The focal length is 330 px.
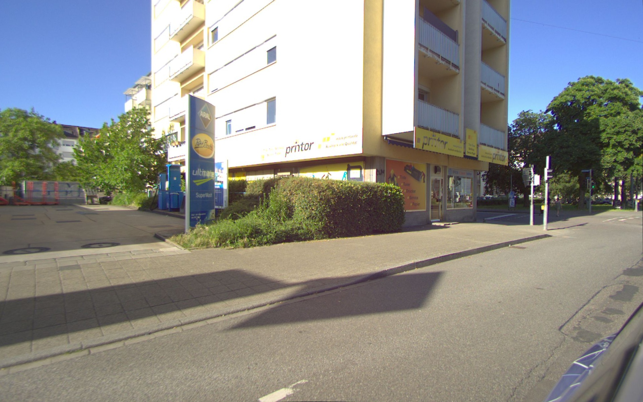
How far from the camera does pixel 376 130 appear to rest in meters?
13.0

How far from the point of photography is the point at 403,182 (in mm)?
14684

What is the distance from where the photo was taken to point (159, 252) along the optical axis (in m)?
7.31

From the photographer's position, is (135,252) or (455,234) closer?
(135,252)

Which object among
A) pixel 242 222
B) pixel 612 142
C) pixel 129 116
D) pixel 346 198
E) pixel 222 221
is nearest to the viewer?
pixel 242 222

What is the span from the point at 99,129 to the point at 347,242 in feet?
86.1

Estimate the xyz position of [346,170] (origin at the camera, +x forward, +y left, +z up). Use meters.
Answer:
(14.67, -1.29, 1.13)

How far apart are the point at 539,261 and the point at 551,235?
262 inches

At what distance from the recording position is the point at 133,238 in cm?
903

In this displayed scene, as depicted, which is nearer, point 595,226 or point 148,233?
point 148,233

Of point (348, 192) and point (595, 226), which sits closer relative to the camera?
point (348, 192)

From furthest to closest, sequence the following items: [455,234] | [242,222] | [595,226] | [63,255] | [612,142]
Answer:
[612,142]
[595,226]
[455,234]
[242,222]
[63,255]

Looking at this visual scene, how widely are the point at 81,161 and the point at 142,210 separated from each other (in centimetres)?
1046

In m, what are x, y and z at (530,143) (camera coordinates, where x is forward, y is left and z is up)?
(39.13, -25.15, 6.09)

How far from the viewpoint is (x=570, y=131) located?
3556 centimetres

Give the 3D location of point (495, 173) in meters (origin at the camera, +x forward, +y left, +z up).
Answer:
(40.92, -21.95, 2.79)

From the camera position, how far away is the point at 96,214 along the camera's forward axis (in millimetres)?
15632

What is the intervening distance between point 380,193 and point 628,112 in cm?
3542

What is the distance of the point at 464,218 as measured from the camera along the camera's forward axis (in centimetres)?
1887

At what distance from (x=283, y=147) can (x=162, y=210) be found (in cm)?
725

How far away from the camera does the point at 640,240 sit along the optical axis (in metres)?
11.7

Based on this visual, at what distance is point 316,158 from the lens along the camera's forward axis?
1509 cm

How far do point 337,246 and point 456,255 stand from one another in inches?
120
